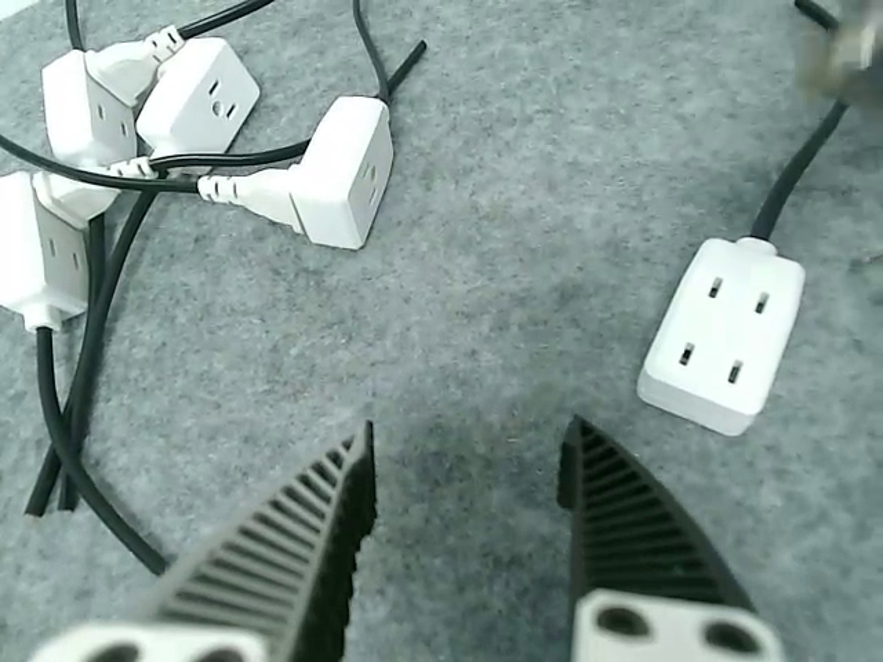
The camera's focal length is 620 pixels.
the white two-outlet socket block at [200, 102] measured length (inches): 2.0
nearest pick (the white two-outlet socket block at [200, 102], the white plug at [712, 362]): white plug
